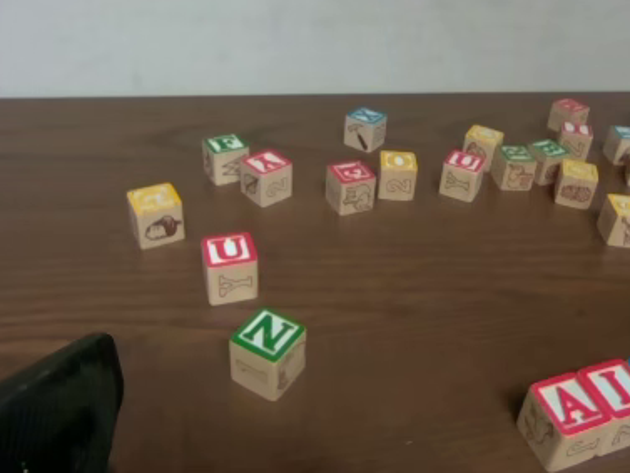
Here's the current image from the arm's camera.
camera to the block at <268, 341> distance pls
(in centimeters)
The scene depth at the block at <268, 341> is 27.3cm.

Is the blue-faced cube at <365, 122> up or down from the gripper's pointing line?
In the tool frame, the vertical direction toward the blue-faced cube at <365, 122> is down.

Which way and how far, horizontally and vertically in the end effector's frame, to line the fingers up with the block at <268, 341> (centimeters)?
The sideways and vertical offset from the gripper's axis to the block at <268, 341> is 5.5cm left and 12.4cm down.

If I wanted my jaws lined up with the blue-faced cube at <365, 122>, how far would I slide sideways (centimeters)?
To be in line with the blue-faced cube at <365, 122>, the fingertips should slide 1.3cm left.

